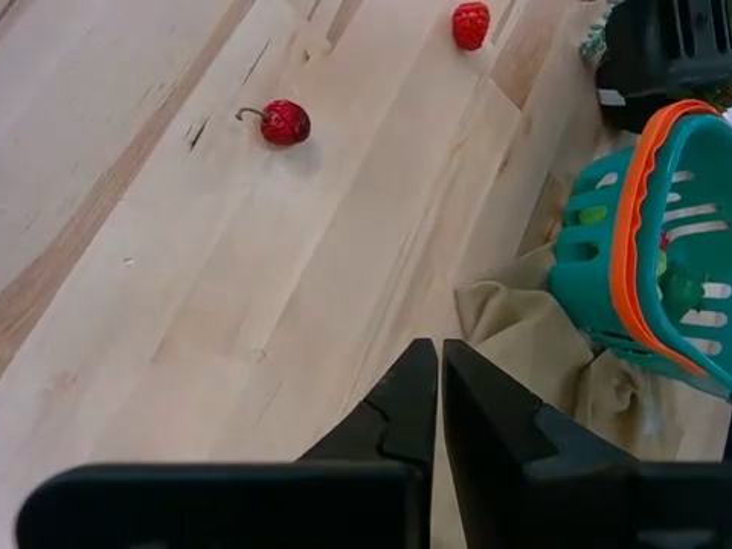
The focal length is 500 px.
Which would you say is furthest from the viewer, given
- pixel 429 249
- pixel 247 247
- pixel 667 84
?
pixel 667 84

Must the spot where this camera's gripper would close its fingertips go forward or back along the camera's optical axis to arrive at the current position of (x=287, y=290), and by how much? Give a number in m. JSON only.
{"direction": "forward", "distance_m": 0.143}

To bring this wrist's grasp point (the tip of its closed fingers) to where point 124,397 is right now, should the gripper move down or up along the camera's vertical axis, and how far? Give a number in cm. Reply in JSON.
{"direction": "down", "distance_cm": 3.2}

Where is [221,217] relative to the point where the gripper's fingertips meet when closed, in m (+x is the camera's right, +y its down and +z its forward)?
(-0.085, -0.047, 0.127)

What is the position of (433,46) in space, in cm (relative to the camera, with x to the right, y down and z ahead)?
(4.2, -14.1, 30.4)

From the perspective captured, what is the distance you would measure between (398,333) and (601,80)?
10.74 inches

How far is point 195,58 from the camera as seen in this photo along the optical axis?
0.754ft

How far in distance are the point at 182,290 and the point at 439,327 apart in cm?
15.2

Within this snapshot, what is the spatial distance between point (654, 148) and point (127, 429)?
1.048ft

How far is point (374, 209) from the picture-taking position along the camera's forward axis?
279 mm

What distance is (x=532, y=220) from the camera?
351 mm

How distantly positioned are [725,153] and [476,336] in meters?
0.216

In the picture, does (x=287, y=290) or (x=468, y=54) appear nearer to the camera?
(x=287, y=290)

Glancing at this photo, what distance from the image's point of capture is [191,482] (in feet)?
0.116

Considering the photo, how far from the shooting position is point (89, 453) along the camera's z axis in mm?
207

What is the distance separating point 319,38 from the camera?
26.2 cm

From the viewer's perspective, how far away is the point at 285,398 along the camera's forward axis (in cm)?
25.1

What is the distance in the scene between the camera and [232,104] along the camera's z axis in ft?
0.782

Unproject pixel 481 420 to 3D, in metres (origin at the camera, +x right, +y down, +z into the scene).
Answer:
(0.017, 0.022, 0.072)

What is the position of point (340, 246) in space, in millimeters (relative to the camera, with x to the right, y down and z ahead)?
(-13, -15, 268)

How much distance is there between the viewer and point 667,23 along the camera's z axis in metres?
0.317

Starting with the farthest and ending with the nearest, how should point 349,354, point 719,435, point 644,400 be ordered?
point 719,435
point 644,400
point 349,354

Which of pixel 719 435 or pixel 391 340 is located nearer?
pixel 391 340

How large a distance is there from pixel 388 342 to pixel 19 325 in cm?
17.0

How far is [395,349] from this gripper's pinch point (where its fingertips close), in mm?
179

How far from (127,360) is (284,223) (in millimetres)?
94

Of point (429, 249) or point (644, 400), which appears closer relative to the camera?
point (429, 249)
